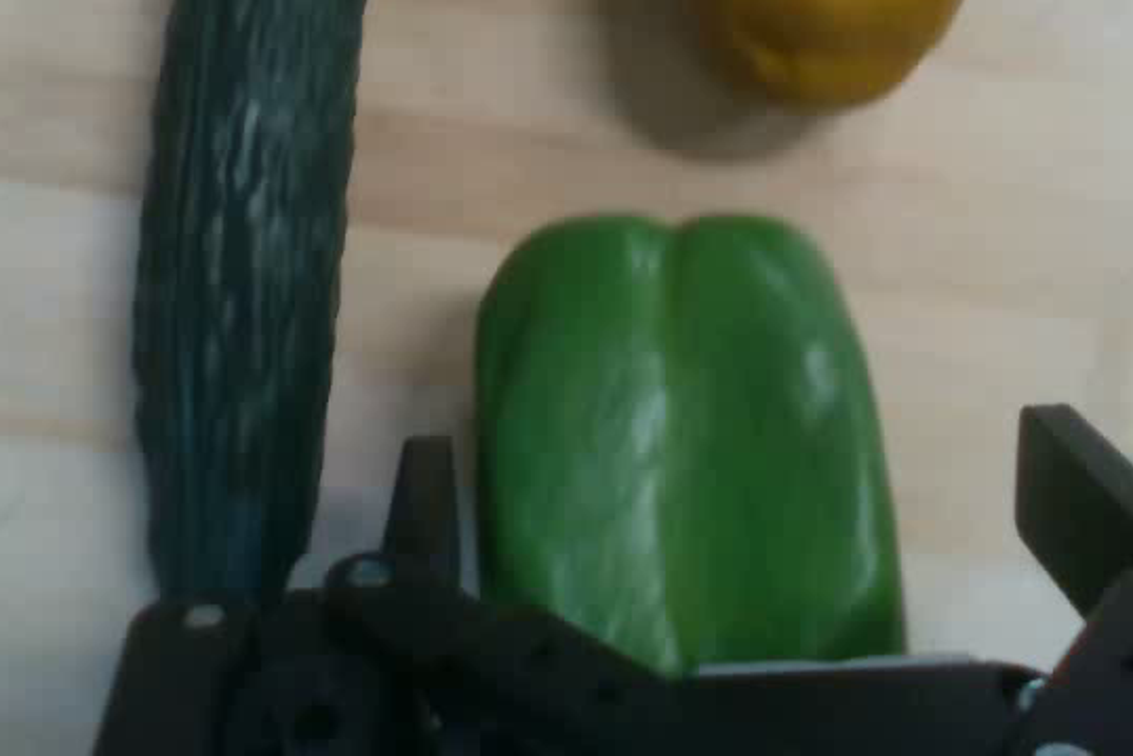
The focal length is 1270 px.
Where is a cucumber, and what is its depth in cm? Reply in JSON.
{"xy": [255, 93], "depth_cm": 21.2}
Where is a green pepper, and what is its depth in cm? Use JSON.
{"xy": [687, 502], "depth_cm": 17.4}
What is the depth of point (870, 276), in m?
0.247
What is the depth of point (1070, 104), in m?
0.255
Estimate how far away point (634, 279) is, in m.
0.185
